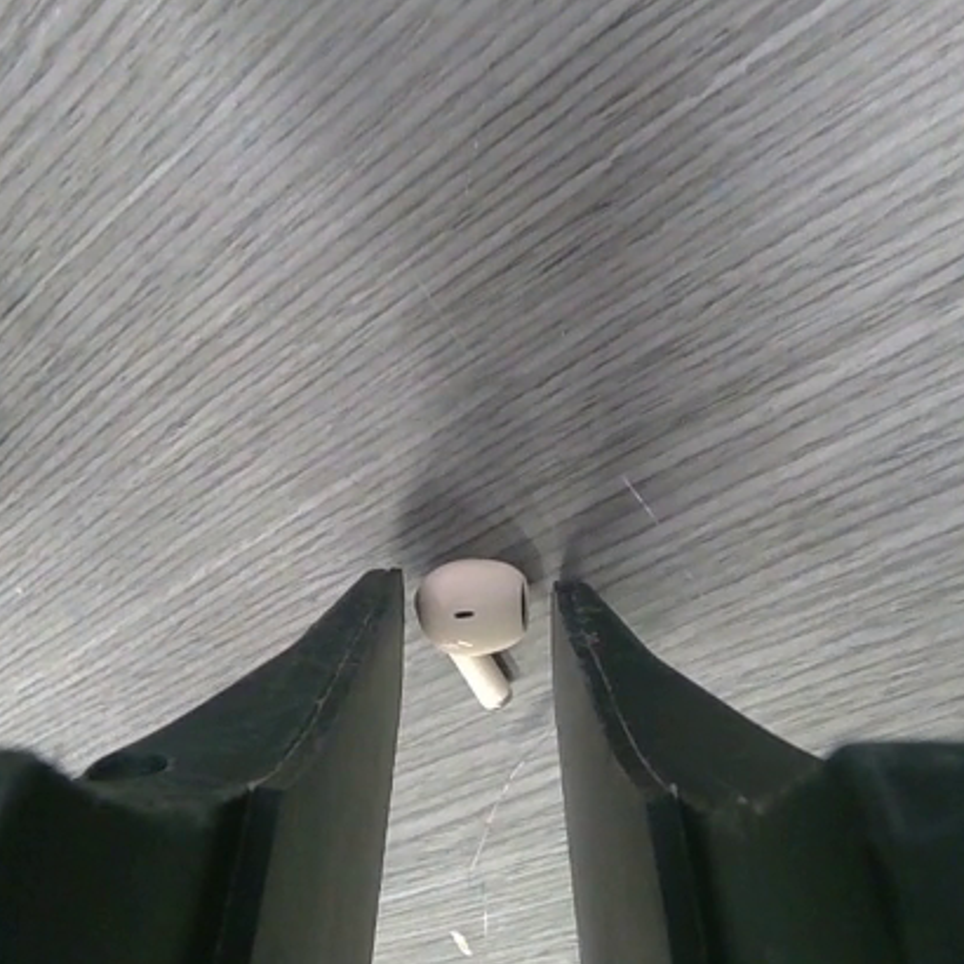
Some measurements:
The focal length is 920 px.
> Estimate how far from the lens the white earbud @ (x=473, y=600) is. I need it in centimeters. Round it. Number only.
15
